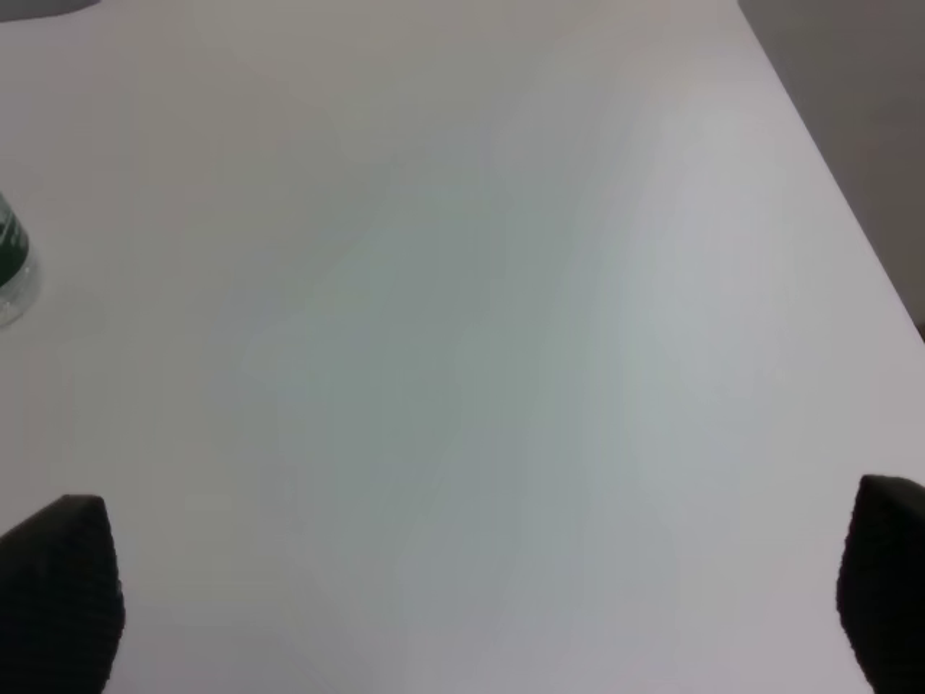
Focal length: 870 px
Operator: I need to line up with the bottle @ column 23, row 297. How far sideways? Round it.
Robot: Something like 21 cm to the left.
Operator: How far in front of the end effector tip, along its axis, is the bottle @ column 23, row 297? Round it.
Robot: 29 cm from the fingertips.
